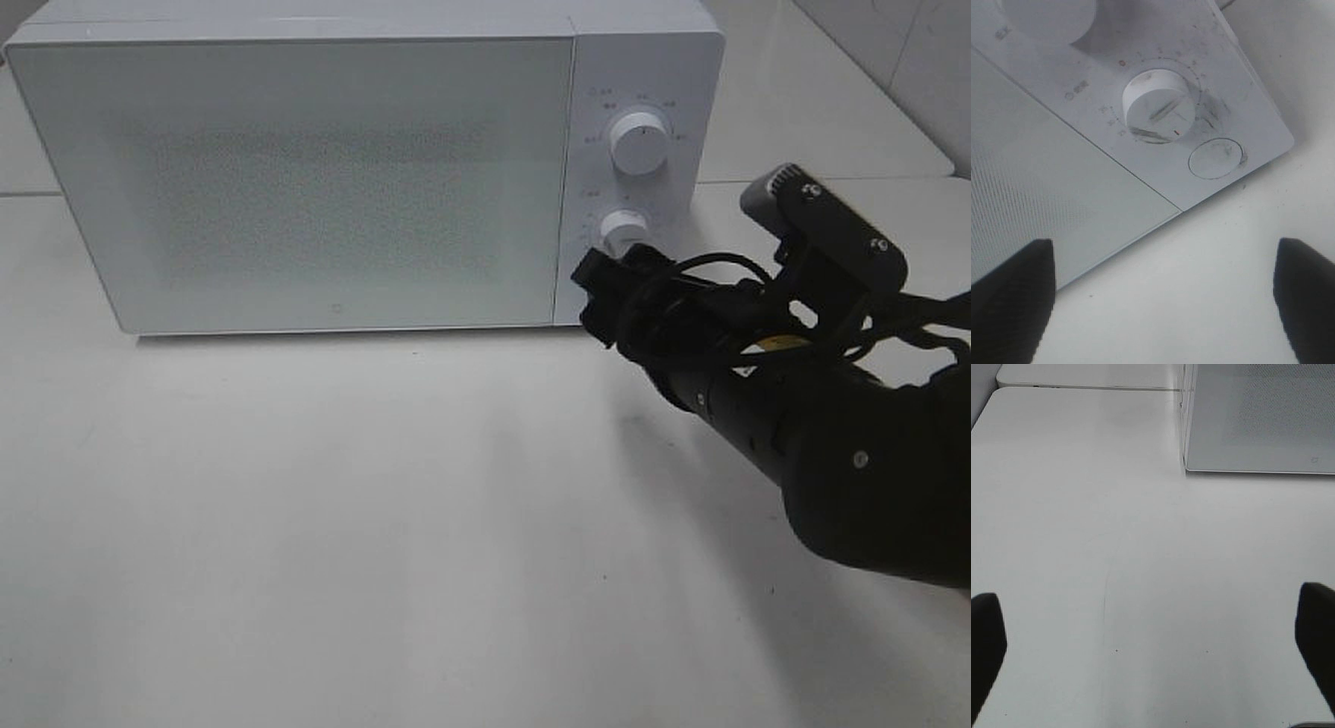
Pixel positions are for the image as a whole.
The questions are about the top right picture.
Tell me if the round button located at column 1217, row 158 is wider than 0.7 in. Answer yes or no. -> yes
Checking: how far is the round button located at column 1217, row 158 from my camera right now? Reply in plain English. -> The range from the camera to the round button located at column 1217, row 158 is 24.2 cm.
